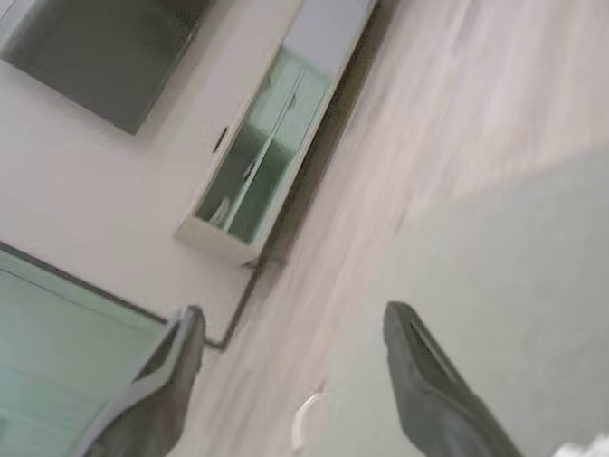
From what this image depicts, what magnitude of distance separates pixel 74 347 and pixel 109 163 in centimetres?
167.2

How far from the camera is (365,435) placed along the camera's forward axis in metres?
0.37

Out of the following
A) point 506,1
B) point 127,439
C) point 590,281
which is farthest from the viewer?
point 506,1

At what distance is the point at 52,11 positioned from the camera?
2.14 m

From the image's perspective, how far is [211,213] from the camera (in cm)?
206.5

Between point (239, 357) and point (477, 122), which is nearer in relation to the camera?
point (477, 122)

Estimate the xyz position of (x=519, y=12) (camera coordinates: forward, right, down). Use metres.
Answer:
(1.375, 0.622, -0.622)

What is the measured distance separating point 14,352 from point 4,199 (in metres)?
1.58

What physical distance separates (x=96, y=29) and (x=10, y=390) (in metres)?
2.47

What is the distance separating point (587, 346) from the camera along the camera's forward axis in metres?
0.24

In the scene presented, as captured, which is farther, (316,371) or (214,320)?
(214,320)

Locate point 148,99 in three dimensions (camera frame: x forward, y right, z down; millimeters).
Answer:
(2233, -762, -623)

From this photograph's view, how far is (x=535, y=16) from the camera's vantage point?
1289mm

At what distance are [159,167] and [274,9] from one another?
1218mm

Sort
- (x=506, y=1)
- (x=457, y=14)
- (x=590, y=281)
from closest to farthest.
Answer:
(x=590, y=281) → (x=506, y=1) → (x=457, y=14)

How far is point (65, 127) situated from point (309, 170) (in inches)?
49.26

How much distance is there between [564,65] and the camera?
1.05 metres

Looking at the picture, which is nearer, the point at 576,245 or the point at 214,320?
the point at 576,245

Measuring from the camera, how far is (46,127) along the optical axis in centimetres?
210.1

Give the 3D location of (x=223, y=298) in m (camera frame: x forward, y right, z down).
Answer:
(2.245, -0.414, 0.357)

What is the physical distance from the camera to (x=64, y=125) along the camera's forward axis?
2131mm

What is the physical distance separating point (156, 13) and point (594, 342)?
254.6 centimetres

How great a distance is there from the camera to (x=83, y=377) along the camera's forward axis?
3102mm
